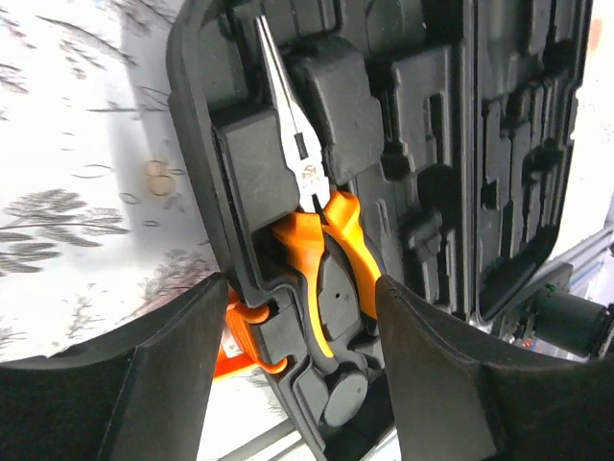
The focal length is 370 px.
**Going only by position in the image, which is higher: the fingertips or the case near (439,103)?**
the case near (439,103)

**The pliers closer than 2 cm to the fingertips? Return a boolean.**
false

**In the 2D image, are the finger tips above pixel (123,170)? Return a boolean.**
false

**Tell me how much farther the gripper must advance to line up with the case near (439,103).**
about 8.2 cm

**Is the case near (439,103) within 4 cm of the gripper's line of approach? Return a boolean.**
false

